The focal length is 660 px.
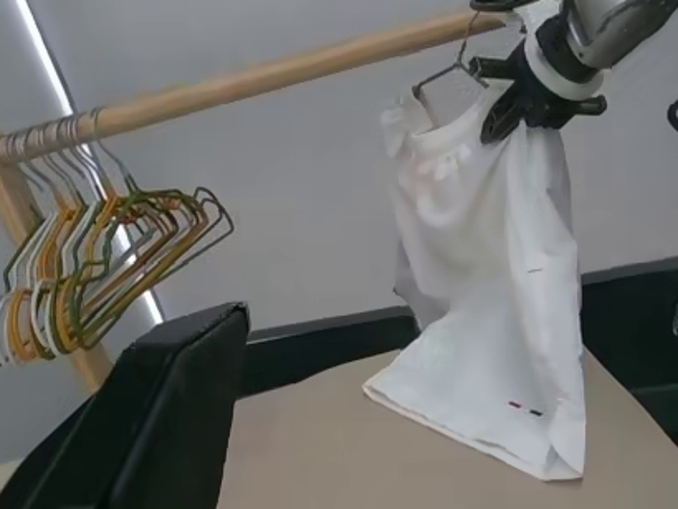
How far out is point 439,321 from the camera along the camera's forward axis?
660mm

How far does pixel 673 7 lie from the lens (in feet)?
1.288

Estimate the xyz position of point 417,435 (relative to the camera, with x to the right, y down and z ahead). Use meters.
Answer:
(0.064, 0.149, 0.525)

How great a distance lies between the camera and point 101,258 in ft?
2.228

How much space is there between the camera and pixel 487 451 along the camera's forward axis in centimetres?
47.3

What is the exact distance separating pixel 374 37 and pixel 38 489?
2.012 ft

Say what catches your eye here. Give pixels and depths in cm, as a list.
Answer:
- white shorts (491,273): 59.8 cm

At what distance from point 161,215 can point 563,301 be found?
0.473 metres

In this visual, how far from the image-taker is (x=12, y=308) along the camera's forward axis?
0.608 m

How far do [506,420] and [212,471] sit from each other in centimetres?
45.2

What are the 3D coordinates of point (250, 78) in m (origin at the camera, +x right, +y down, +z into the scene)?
(-0.086, -0.174, 0.665)

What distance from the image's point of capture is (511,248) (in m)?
0.514

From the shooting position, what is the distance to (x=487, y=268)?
602 mm

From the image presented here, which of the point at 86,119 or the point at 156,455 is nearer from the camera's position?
the point at 156,455

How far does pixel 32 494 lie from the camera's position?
0.206 feet

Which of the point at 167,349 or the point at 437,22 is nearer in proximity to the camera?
the point at 167,349

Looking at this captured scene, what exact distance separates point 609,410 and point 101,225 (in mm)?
511

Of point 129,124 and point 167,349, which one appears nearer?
point 167,349
